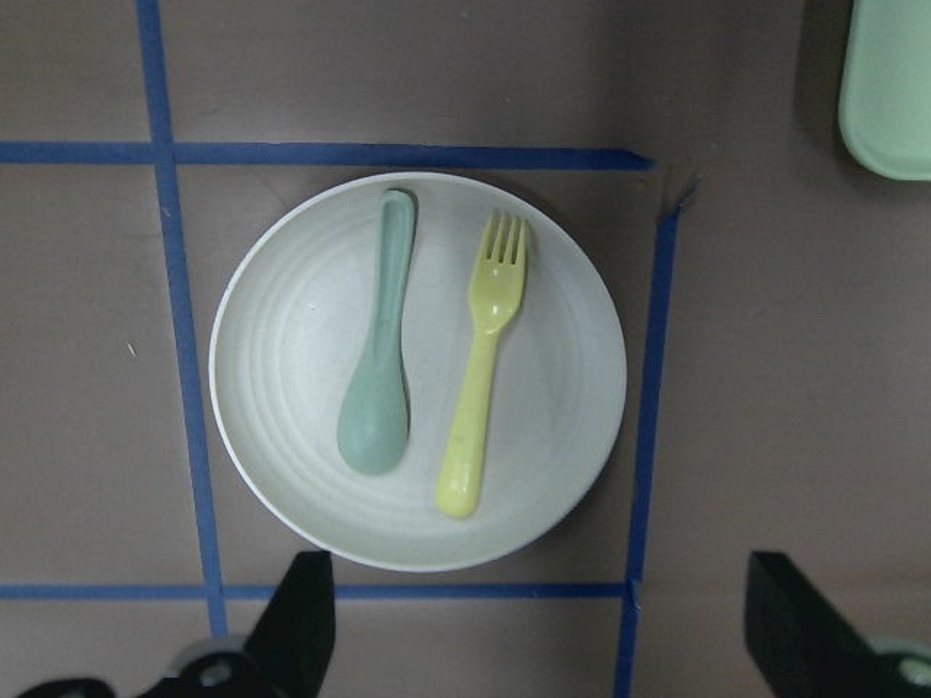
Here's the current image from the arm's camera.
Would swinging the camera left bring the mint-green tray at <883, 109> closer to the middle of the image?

no

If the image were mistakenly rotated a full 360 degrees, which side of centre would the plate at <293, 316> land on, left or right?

left

